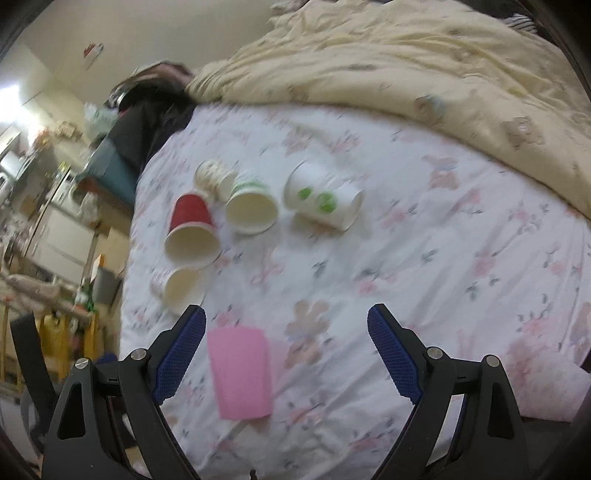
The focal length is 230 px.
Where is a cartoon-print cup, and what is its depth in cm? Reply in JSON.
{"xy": [313, 192], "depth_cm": 25.5}
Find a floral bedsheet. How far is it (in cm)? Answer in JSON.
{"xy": [477, 257], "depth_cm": 17.7}
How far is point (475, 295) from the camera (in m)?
0.162
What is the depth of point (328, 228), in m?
0.287
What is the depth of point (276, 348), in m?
0.239
